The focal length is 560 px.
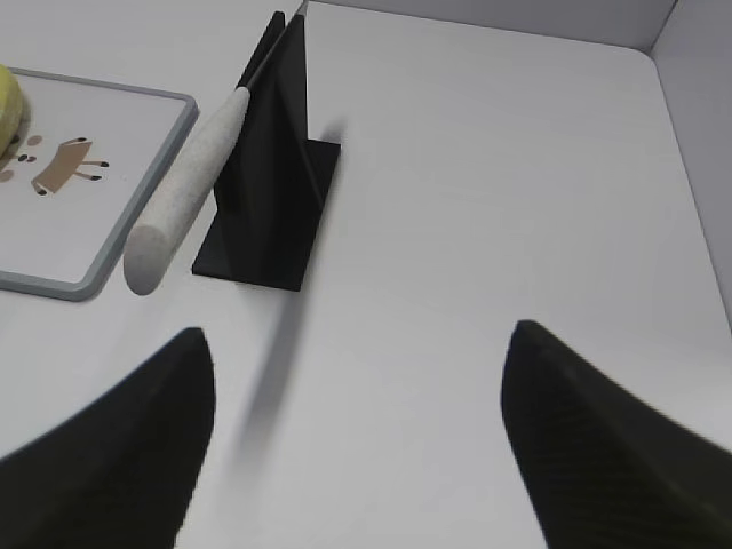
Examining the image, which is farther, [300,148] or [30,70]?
[30,70]

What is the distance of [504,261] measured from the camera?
423mm

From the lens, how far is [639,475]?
73 millimetres

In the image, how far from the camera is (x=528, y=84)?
0.57 meters

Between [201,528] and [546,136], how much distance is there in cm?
42.0

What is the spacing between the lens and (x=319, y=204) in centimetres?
43.8

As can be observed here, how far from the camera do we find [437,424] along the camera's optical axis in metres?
0.34

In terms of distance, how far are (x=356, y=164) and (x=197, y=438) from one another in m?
0.39

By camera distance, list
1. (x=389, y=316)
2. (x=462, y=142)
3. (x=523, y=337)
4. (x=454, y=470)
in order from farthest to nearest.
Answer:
1. (x=462, y=142)
2. (x=389, y=316)
3. (x=454, y=470)
4. (x=523, y=337)

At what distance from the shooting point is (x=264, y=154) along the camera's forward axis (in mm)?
356

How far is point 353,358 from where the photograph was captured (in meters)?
0.37

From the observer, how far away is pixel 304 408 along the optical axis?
0.34m

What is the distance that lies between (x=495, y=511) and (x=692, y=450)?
0.27m

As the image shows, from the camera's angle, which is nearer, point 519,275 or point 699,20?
point 519,275

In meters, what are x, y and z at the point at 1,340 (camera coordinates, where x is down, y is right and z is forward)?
(0.055, -0.232, 0.358)

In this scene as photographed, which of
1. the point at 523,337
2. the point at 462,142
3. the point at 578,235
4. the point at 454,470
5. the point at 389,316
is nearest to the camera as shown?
the point at 523,337

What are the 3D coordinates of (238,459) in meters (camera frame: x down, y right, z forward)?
(0.117, -0.074, 0.322)

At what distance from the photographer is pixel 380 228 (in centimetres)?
43.7

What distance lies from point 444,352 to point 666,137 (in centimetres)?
32.8

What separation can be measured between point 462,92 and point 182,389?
504mm

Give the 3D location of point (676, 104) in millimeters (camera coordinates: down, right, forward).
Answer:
(-143, 296, 543)

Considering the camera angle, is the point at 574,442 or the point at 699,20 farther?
the point at 699,20
